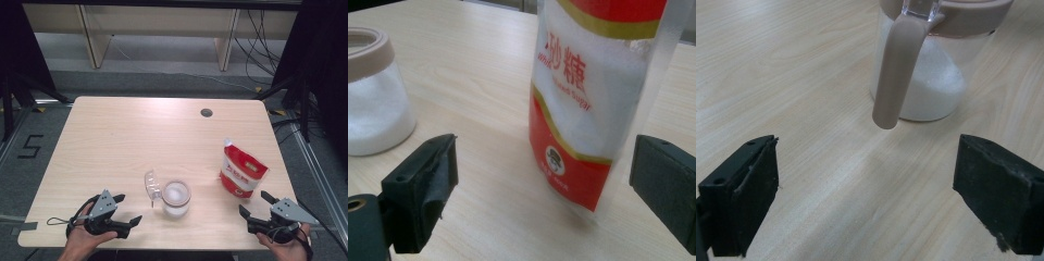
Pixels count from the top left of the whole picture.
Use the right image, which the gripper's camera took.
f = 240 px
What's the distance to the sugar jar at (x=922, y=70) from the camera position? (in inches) Approximately 6 inches.
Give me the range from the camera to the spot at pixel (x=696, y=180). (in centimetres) 15 centimetres from the camera.
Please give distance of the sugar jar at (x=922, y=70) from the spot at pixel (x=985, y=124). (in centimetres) They're about 8 centimetres apart.
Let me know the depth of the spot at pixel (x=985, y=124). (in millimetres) 207 millimetres.
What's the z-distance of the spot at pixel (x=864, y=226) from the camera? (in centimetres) Looks like 14 centimetres.
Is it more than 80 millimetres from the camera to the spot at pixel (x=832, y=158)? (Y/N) Y.
